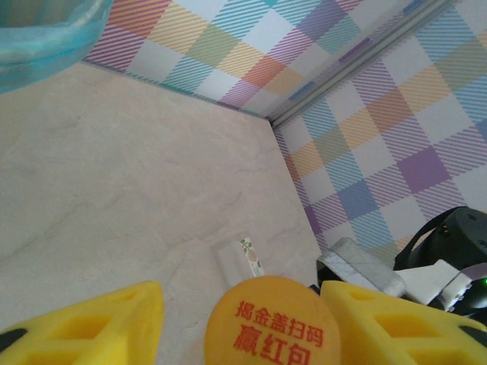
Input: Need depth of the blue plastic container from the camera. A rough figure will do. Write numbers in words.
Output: twelve centimetres
